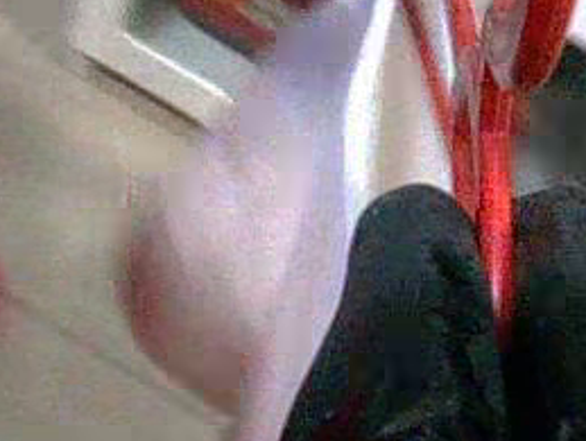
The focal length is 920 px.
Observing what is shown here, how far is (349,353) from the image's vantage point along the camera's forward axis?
67 millimetres

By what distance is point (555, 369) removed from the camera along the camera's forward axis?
0.218 ft

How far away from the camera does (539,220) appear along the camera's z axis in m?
0.08

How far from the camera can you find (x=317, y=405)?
66 millimetres

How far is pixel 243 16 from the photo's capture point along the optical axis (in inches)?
41.86

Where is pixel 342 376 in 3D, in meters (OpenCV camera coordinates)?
(0.004, 0.011, 0.066)

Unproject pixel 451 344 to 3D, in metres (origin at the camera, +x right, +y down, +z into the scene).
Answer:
(0.011, 0.009, 0.065)

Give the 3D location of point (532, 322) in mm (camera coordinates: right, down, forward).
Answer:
(19, 8, 72)

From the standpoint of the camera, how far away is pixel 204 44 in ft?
3.60

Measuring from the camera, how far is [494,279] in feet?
0.25

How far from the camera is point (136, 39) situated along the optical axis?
3.490 ft

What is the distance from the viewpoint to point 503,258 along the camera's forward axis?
0.08m

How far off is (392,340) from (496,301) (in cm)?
1.4

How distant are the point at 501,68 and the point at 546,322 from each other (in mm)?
25
